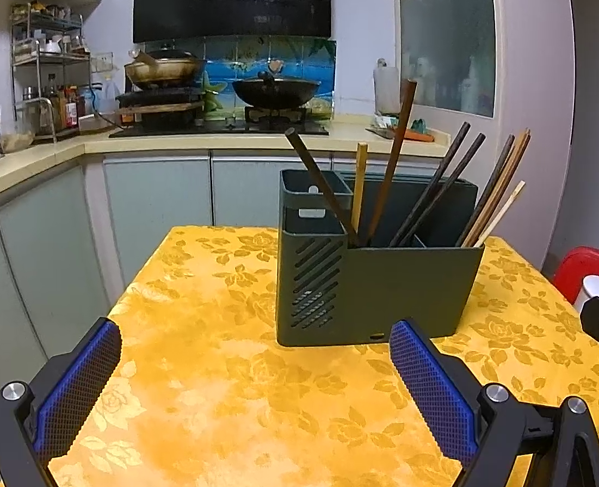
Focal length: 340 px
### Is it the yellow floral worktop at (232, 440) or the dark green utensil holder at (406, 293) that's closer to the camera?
The yellow floral worktop.

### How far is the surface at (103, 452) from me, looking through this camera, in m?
Roughly 0.188 metres.

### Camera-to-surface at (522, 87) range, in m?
Roughly 0.654 metres.

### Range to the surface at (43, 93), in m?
Roughly 0.907 metres.

